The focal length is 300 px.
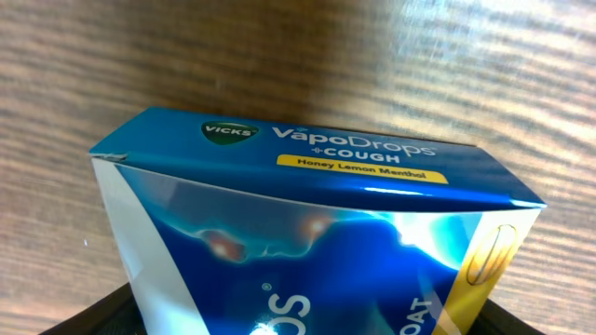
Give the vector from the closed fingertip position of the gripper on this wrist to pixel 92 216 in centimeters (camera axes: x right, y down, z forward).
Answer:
(-6.5, -1.8, 0.1)

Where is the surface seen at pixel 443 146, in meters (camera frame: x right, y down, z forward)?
(0.034, -0.005, 0.071)

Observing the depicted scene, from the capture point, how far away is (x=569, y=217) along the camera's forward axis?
8.2 cm

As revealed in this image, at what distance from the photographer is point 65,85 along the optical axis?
0.245ft

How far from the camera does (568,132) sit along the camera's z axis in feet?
0.230

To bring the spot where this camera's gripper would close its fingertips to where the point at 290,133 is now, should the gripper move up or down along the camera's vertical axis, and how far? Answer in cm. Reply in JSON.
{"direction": "up", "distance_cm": 4.1}

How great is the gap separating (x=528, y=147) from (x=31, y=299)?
0.181 meters

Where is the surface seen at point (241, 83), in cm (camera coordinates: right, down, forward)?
(-1.3, -2.0, 7.1)

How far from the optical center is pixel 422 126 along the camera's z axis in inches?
2.84

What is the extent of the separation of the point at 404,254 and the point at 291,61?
0.046 metres

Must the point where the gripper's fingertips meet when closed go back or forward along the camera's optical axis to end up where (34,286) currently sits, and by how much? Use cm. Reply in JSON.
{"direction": "forward", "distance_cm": 2.2}

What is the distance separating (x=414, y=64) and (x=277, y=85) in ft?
0.100

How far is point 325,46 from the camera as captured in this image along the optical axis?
6.5 cm

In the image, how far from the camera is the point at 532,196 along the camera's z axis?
53 mm

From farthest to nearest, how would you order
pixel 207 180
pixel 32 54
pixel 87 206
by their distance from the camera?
pixel 87 206, pixel 32 54, pixel 207 180

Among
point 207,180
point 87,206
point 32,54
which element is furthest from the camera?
point 87,206

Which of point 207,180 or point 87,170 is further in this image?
point 87,170

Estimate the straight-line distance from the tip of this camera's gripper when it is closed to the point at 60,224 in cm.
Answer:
8.0

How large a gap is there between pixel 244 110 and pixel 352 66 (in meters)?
0.028

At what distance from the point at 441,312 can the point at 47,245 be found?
125 mm

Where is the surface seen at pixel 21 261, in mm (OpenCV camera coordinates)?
(-102, 35, 111)

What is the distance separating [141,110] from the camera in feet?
0.250

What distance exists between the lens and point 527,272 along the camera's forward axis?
93 millimetres

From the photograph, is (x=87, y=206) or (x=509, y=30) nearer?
(x=509, y=30)

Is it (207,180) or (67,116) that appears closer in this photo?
(207,180)

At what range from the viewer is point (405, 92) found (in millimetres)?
69

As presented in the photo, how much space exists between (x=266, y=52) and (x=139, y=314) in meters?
0.066
